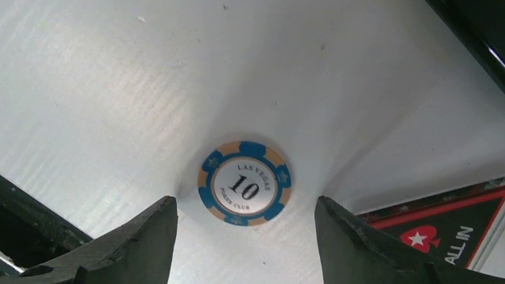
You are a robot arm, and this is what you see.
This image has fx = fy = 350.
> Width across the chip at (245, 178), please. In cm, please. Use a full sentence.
To grasp the chip at (245, 178), the gripper must open about 4.0 cm.
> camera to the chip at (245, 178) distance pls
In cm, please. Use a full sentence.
The distance from the camera to the chip at (245, 178) is 14.9 cm.
